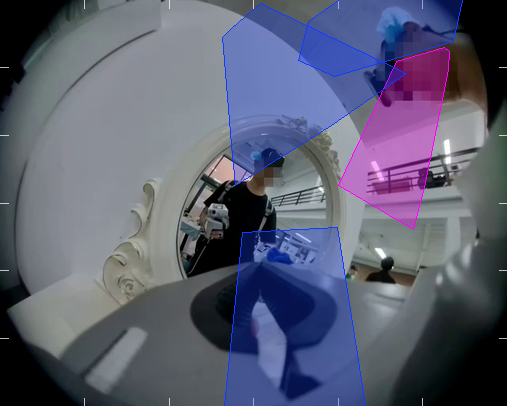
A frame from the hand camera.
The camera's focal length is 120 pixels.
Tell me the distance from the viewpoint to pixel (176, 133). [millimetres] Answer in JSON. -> {"estimate_mm": 230}
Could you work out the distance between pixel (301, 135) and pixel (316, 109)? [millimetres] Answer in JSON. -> {"estimate_mm": 287}
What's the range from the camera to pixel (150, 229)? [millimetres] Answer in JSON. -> {"estimate_mm": 187}
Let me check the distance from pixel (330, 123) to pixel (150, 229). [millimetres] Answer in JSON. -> {"estimate_mm": 774}
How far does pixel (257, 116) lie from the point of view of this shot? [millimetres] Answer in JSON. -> {"estimate_mm": 280}
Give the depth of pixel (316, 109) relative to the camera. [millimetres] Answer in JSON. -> {"estimate_mm": 442}
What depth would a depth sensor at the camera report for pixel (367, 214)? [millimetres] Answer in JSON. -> {"estimate_mm": 1915}
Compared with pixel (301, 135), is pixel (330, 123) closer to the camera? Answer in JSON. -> {"estimate": false}
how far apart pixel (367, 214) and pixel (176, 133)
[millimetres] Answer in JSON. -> {"estimate_mm": 3010}
